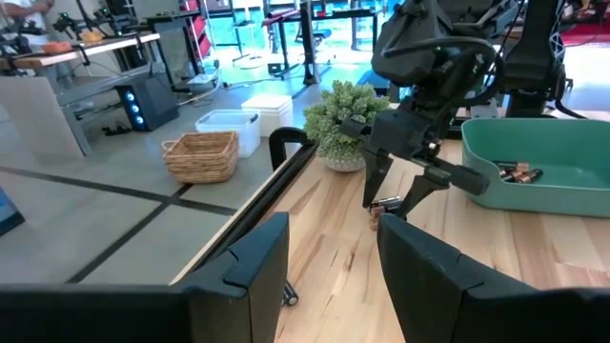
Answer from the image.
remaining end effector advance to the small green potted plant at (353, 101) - 15.1 inches
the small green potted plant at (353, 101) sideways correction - 2.2 inches to the right
